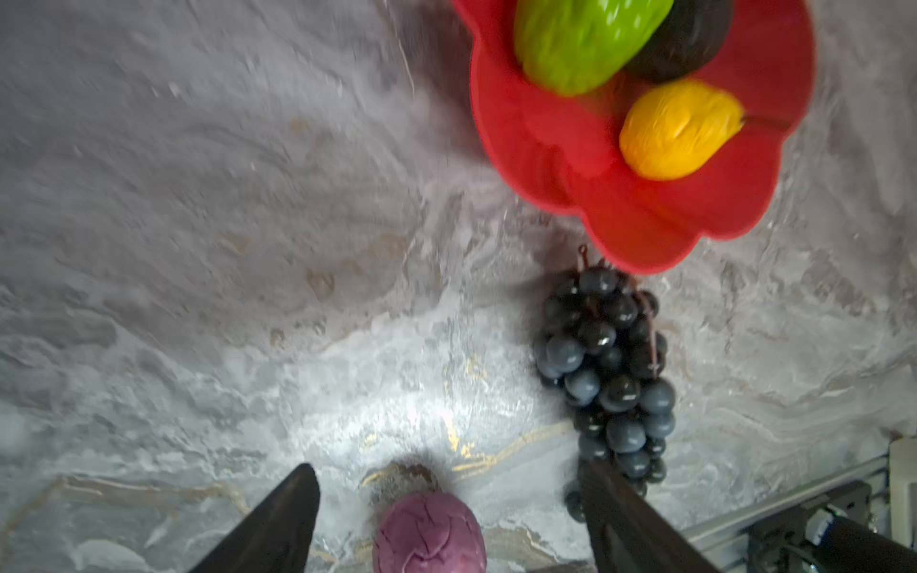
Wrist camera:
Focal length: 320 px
From the camera's spot, on which side of the grapes near (x=610, y=371) should I tell someone to look for the purple ball near (x=429, y=533), left or right?

left

A stop to keep the grapes near (x=610, y=371) from being shoved away by the gripper should go on which side of the grapes near (x=610, y=371), right or left, in the camera's view?

right

A graduated filter darkens the photo progressively toward its bottom edge. Which of the purple ball near (x=429, y=533) or the grapes near (x=610, y=371) gets darkened more?

the purple ball

